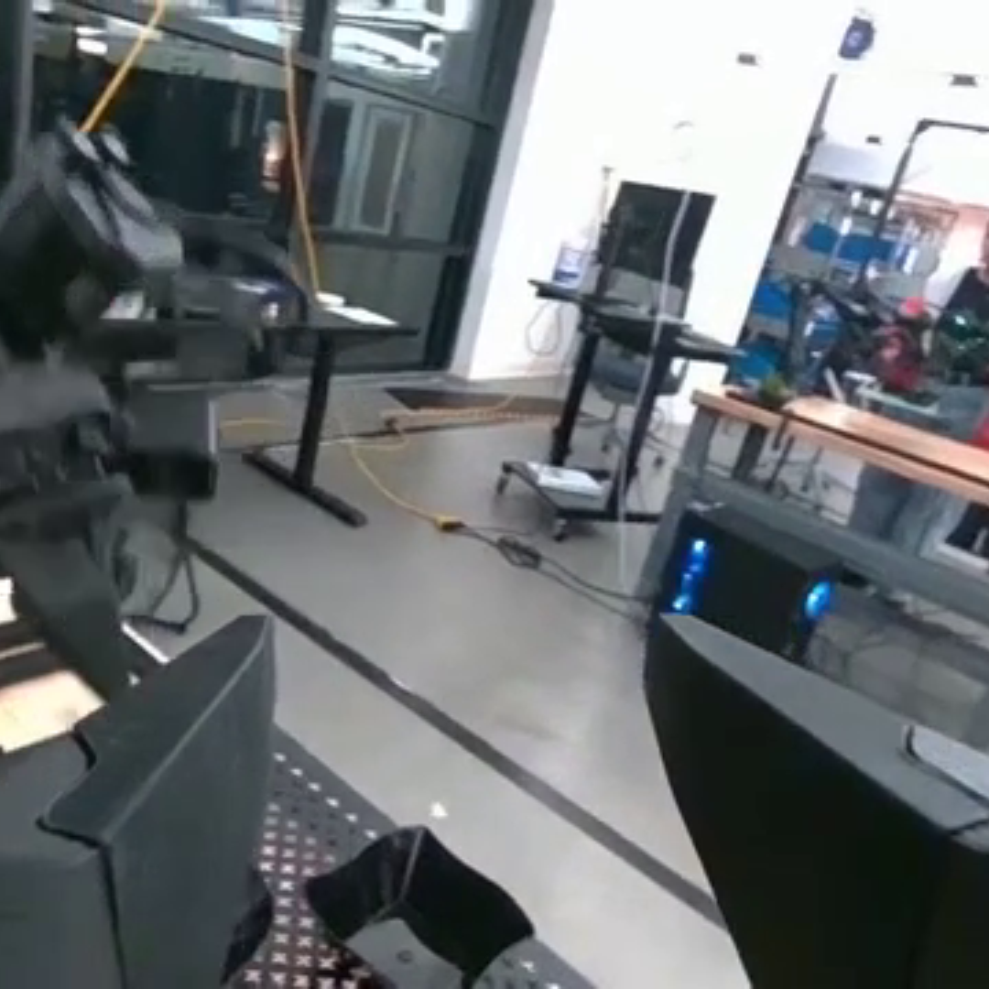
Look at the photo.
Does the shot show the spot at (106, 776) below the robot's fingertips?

yes

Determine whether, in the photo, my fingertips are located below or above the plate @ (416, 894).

above

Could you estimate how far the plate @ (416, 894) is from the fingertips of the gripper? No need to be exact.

approx 398 mm

